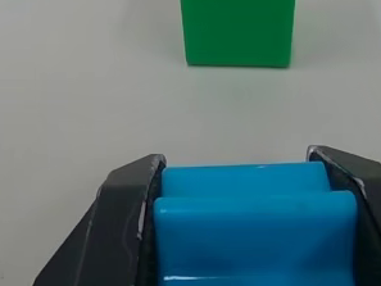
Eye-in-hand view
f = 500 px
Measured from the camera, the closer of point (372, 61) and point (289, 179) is point (289, 179).
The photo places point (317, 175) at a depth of nine centimetres.
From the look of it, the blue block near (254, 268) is seven centimetres from the camera.
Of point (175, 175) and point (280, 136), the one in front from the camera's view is point (175, 175).
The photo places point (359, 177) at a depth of seven centimetres.
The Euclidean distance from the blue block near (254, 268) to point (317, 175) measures two centimetres.
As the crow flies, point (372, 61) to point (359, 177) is eight centimetres.
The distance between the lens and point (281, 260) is seven centimetres.
